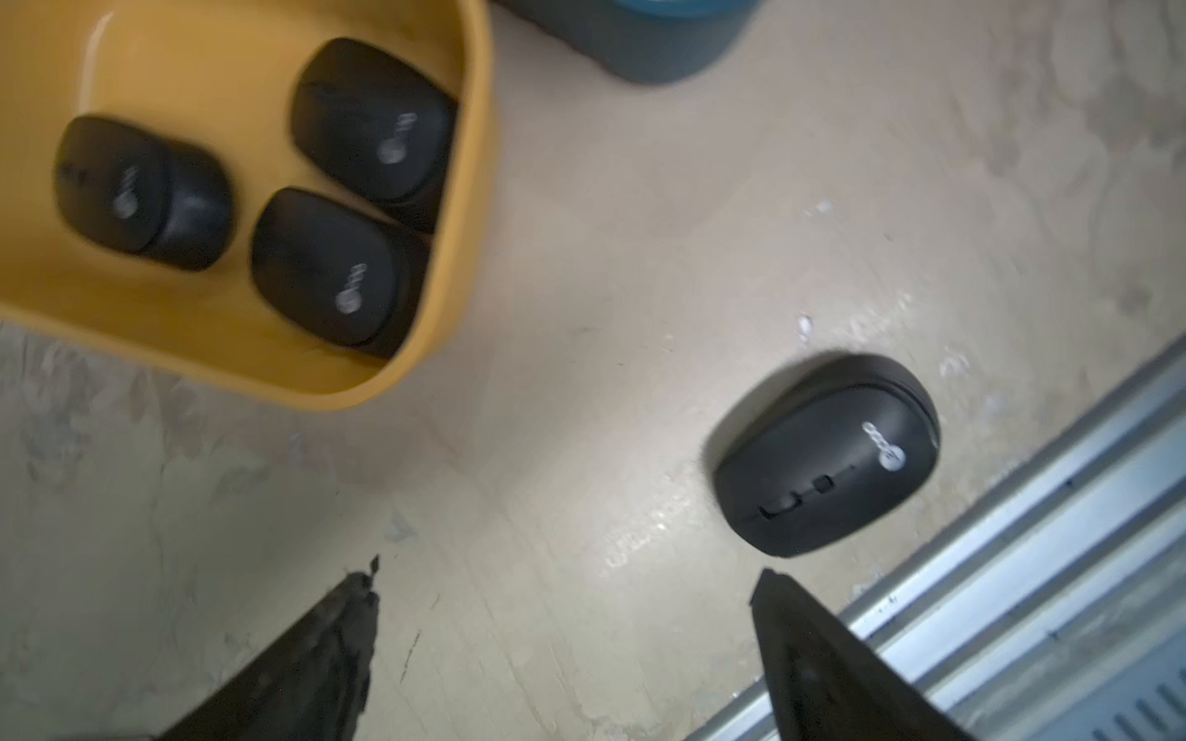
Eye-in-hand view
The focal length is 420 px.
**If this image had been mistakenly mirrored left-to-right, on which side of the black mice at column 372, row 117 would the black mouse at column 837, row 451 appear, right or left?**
Left.

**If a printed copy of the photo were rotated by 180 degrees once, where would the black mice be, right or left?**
Right.

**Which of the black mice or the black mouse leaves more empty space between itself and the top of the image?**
The black mouse.

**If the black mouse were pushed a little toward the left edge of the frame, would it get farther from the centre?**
No.

